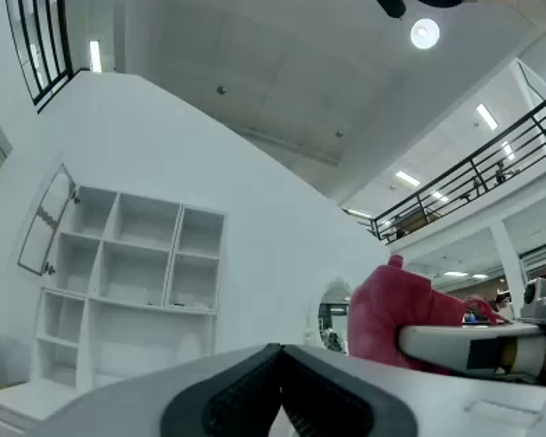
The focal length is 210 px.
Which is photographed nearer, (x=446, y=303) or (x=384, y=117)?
(x=446, y=303)

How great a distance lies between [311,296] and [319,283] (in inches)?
5.39

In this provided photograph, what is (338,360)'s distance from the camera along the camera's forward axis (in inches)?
3.15

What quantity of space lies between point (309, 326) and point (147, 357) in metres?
1.109

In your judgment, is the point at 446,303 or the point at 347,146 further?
the point at 347,146

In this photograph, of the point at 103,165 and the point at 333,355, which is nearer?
the point at 333,355

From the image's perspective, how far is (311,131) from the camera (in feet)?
16.553

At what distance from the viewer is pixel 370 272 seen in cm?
190.5

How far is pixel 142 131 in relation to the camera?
1.667 meters

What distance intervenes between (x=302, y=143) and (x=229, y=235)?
14.814 feet

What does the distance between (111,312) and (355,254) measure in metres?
2.025

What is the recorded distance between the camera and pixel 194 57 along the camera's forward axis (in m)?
3.509

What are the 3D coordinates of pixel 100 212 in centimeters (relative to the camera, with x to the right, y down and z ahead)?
(-115.9, -6.7, 118.7)

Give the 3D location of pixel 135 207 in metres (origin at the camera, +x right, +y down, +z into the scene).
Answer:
(-0.900, -0.091, 1.236)

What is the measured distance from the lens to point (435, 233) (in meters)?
3.155

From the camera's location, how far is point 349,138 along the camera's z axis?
5.129 meters

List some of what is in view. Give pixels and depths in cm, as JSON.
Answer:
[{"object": "cloth", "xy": [399, 311], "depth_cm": 13.8}]

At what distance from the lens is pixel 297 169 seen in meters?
5.602
